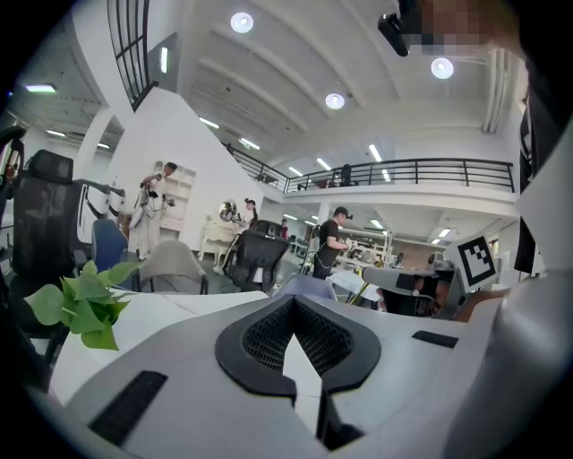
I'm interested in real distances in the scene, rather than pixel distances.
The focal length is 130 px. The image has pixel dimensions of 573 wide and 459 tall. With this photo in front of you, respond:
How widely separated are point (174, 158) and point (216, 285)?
272.6 centimetres

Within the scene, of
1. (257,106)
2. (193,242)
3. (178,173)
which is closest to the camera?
(178,173)

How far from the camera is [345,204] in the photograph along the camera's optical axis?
4.052m

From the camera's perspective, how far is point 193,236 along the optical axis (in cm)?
270.7

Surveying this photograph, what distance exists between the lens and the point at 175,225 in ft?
7.610

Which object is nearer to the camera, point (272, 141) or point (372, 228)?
point (372, 228)

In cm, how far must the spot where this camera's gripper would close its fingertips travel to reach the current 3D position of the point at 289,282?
80.1

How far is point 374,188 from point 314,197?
1980 millimetres

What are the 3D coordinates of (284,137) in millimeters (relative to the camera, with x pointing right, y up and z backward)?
(-256, 4808, -6392)

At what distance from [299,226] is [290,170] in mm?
3764

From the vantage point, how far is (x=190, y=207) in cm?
257.6

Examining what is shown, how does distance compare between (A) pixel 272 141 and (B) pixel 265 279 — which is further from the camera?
(A) pixel 272 141

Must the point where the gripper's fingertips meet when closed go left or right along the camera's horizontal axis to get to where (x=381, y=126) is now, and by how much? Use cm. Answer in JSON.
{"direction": "right", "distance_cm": 298.6}

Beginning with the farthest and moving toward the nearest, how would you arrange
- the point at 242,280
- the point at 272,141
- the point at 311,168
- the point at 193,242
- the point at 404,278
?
the point at 311,168, the point at 272,141, the point at 193,242, the point at 242,280, the point at 404,278

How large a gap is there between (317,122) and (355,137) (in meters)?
2.169

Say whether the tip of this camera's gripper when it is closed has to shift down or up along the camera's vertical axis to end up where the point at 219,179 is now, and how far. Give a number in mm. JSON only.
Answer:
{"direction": "up", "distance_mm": 1231}

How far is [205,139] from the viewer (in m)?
2.536

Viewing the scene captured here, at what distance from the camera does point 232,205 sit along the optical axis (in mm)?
3290

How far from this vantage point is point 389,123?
305.5 centimetres

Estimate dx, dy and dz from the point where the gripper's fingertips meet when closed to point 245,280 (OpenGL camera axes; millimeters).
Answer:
(-463, -492, -1224)

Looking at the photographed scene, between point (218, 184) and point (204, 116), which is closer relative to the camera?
point (218, 184)

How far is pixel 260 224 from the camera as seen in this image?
1329 millimetres

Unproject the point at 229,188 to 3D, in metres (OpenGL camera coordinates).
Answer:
(-1.501, 1.000, -3.188)

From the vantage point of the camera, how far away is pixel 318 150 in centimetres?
516.6

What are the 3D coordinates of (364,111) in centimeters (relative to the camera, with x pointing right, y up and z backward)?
(269.0, 415.1, -354.1)

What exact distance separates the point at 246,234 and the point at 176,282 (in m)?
1.422

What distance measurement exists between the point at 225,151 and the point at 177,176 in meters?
1.297
